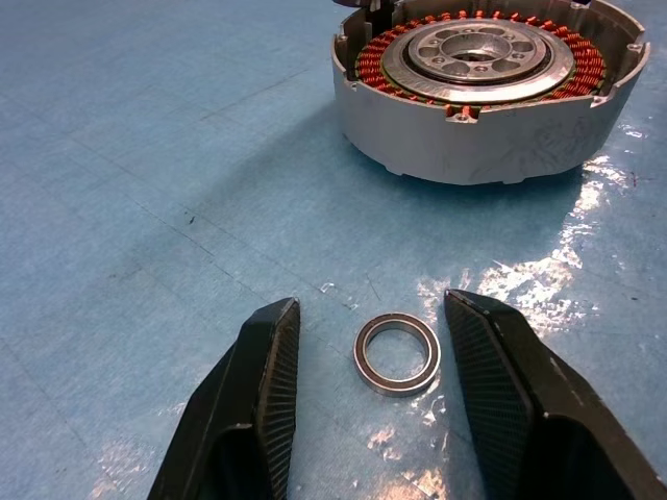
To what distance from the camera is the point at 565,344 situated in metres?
0.10

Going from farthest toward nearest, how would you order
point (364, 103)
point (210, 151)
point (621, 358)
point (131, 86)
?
point (131, 86) > point (210, 151) > point (364, 103) > point (621, 358)

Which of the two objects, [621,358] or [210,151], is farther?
[210,151]

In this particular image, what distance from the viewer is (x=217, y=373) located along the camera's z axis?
78mm

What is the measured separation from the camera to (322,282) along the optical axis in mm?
117

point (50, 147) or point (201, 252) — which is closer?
point (201, 252)

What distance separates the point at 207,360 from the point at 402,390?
0.158 ft

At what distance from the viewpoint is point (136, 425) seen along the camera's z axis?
0.308ft

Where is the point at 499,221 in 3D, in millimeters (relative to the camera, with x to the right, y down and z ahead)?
(51, -12, 125)

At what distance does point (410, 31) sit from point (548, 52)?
4.8 cm

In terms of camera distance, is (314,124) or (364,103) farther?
(314,124)

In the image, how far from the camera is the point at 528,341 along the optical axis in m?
0.08

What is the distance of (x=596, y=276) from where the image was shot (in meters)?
0.11

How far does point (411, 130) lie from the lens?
0.368ft

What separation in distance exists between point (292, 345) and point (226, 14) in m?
0.23

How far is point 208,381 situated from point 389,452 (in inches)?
1.59

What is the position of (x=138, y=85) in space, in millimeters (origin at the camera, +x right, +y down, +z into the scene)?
(-95, -85, 199)

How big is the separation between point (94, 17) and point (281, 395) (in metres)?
0.30

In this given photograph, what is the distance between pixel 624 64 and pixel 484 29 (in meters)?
0.05

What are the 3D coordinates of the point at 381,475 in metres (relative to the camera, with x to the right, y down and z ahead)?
(0.010, 0.044, 0.084)

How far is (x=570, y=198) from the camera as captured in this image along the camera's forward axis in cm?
12.9

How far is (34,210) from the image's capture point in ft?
0.48

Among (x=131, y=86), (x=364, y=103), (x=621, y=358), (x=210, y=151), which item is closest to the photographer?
(x=621, y=358)
